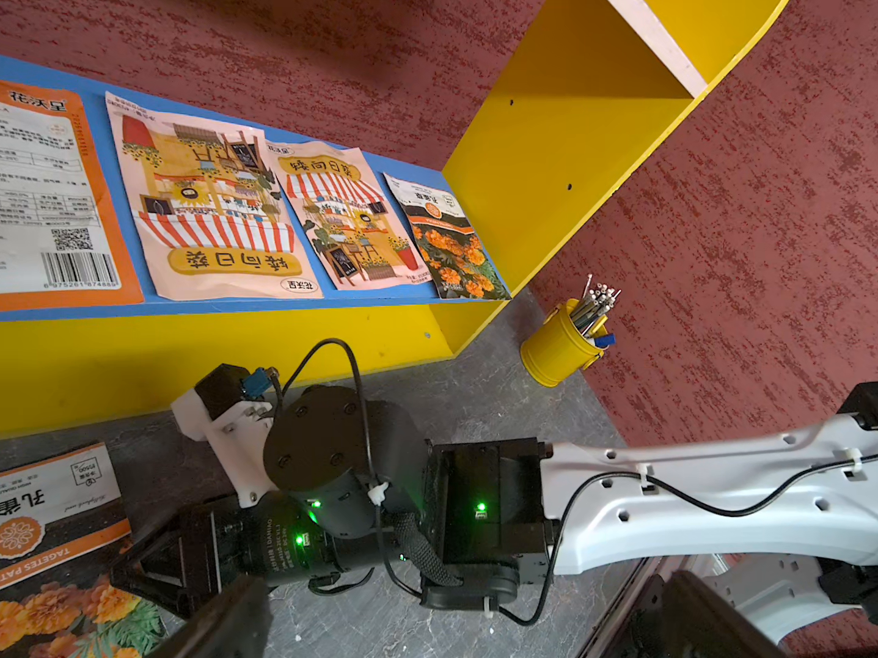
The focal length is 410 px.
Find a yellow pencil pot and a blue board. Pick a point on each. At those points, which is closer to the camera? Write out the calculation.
Yellow pencil pot: pixel (555, 352), depth ~ 66.2 cm
Blue board: pixel (50, 79), depth ~ 29.0 cm
Depths: 29.0 < 66.2
Answer: blue board
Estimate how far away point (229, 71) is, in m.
0.48
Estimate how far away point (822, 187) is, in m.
0.58
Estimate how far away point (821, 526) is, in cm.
19.8
